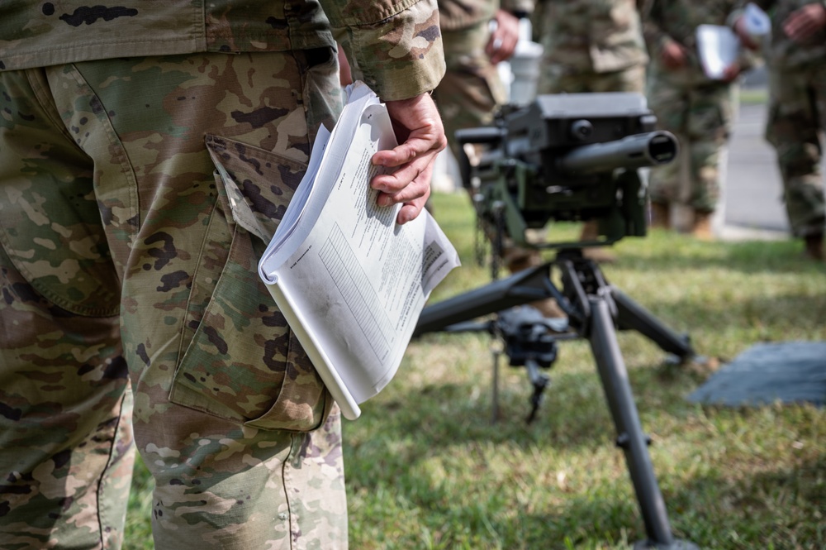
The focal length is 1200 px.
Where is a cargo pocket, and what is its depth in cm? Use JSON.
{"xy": [241, 304], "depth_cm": 97.2}
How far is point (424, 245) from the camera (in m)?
1.06
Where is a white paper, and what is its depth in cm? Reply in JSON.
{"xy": [353, 261], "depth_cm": 97.6}
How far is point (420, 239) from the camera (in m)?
1.05
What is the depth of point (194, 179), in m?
0.97
